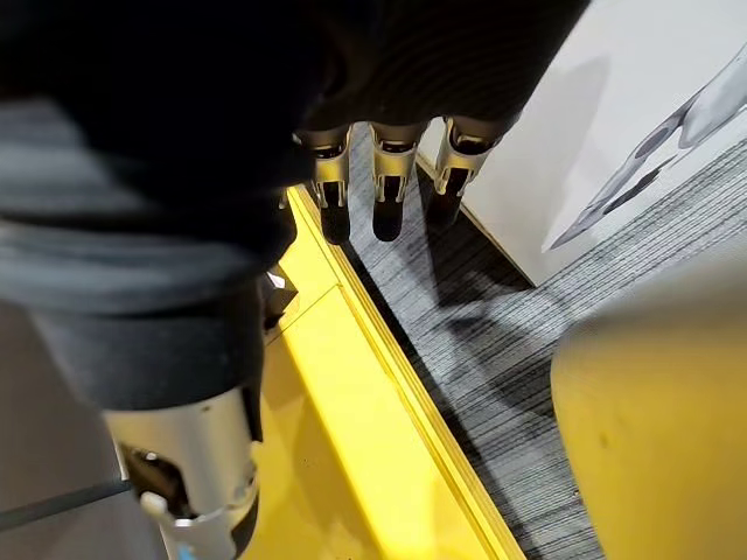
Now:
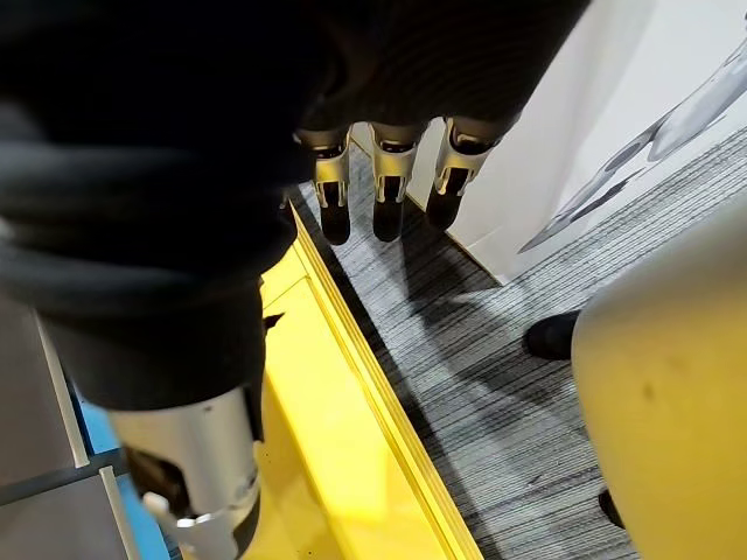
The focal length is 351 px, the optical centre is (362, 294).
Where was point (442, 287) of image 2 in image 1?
[473, 291]
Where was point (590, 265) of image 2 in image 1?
[627, 261]
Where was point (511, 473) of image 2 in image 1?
[556, 481]
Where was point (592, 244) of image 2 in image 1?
[628, 240]
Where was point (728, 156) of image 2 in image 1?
out of view
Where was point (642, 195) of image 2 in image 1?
[677, 187]
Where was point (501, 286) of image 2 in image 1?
[534, 287]
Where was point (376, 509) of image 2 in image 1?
[416, 514]
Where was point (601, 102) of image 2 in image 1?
[624, 84]
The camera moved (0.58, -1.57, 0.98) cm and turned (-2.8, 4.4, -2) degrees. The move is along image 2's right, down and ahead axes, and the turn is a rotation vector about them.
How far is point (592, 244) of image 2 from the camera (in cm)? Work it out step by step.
In image 1: (628, 240)
Lens distortion: small
With the camera's turn undone = (628, 240) rotated by (2.8, -4.4, 2) degrees = (592, 234)
Disparity in y = 234 − 244 = -10 px
Pixels from centre = 234 − 294 = -60 px
Depth = (focal length × move down − pixels from centre × move ahead) / disparity = (351 × (-1.57) − (-60) × 0.98) / (-10) = (-551.07 − (-58.8)) / (-10) = -492.27 / (-10) = 49.2 cm
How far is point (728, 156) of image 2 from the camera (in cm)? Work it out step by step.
In image 1: out of view, so can't triangulate
Depth by eye ≈ 42.1 cm
